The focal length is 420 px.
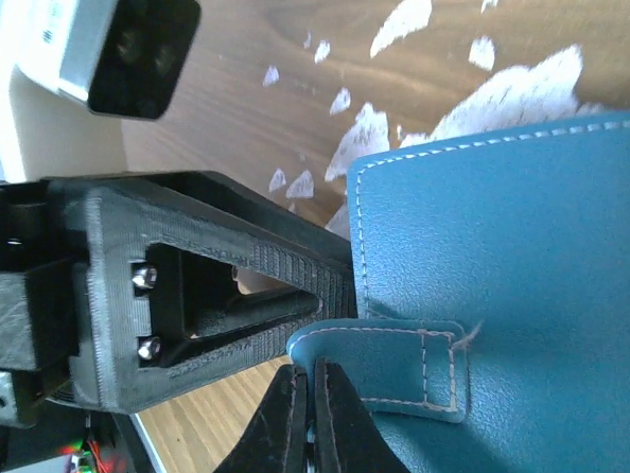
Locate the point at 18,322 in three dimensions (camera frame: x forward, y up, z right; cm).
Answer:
(9.8, -2.1, -7.2)

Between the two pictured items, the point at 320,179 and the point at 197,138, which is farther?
the point at 197,138

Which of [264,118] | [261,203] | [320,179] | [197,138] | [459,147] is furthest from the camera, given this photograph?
[197,138]

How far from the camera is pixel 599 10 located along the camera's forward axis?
0.349ft

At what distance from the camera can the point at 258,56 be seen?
20.9 cm

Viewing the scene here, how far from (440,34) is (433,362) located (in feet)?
0.346

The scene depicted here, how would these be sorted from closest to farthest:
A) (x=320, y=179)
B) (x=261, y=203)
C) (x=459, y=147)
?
(x=459, y=147), (x=261, y=203), (x=320, y=179)

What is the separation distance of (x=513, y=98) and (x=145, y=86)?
0.372 feet

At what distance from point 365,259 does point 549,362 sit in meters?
0.047

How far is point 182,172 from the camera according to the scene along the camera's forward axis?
0.496 feet

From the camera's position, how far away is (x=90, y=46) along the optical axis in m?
0.110

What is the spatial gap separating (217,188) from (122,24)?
0.058 meters

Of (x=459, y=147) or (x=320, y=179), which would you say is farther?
(x=320, y=179)

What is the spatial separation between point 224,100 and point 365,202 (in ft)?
0.500

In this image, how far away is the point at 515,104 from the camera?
119 millimetres

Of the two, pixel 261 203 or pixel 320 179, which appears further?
pixel 320 179

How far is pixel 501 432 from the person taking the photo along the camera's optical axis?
0.091m

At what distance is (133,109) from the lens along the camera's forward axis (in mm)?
133

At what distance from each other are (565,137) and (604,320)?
40 millimetres

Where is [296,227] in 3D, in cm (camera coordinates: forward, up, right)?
(14.8, 0.3, -0.7)

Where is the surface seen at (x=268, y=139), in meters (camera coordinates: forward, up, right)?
(0.199, 0.046, -0.022)

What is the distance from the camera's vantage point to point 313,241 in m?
0.148

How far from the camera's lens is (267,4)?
20.6 centimetres
